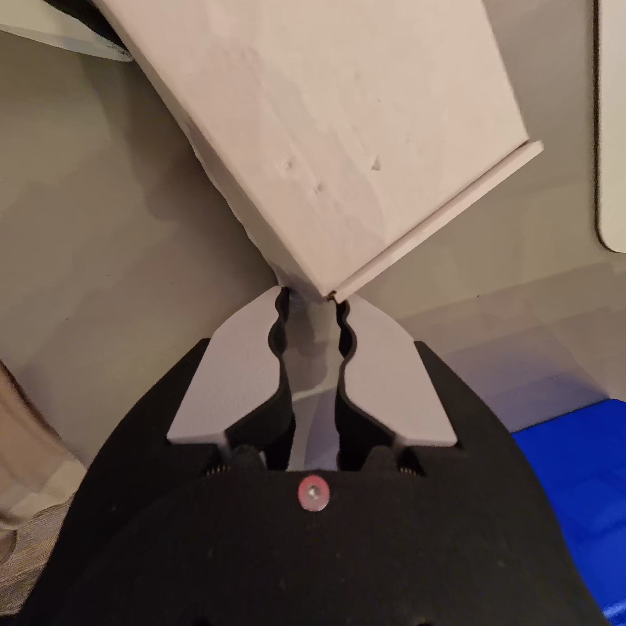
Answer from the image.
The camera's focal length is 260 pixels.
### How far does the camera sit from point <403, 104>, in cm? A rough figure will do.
The depth is 9 cm.

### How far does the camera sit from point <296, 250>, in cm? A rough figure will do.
The depth is 10 cm.

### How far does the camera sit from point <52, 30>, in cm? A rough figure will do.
The depth is 9 cm.

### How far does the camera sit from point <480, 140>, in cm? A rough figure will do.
The depth is 10 cm.

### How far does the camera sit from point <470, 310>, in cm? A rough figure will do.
The depth is 18 cm.

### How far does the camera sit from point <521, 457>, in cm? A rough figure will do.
The depth is 6 cm.

